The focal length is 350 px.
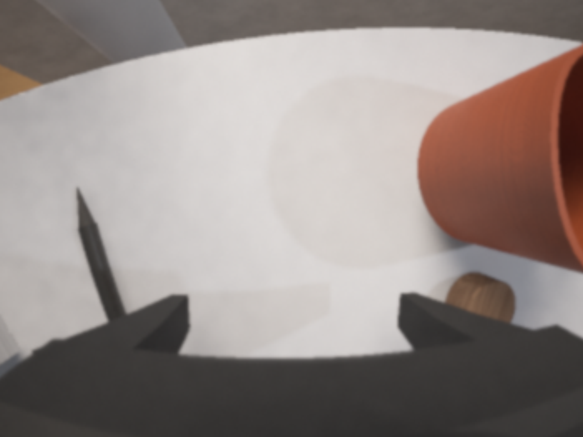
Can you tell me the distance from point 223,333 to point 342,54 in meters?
0.170

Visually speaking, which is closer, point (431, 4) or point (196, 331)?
point (196, 331)

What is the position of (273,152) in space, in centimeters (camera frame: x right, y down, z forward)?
(-1.0, -3.5, 18.2)

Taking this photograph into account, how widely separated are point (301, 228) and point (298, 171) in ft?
0.098

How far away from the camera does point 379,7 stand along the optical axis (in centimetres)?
62.3

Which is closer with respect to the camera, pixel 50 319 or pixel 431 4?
pixel 50 319

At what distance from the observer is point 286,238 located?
0.186 meters

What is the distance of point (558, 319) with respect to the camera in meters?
0.204

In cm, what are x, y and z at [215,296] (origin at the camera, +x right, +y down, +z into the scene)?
(-4.1, 4.3, 18.7)

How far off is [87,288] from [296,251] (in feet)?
0.411

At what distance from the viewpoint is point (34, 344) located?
18.2cm

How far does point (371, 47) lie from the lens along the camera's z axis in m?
0.181

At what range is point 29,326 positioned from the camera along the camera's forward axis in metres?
0.181

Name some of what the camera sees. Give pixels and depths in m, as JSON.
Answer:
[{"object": "mug", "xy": [515, 171], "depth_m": 0.102}, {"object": "cylinder", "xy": [484, 296], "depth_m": 0.169}, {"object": "marker", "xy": [98, 261], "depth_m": 0.170}]

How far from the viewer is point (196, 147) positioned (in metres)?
0.180

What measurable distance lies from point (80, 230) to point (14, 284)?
0.078 m

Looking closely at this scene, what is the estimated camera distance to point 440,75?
18.5 cm

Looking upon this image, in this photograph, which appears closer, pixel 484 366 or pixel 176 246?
pixel 484 366
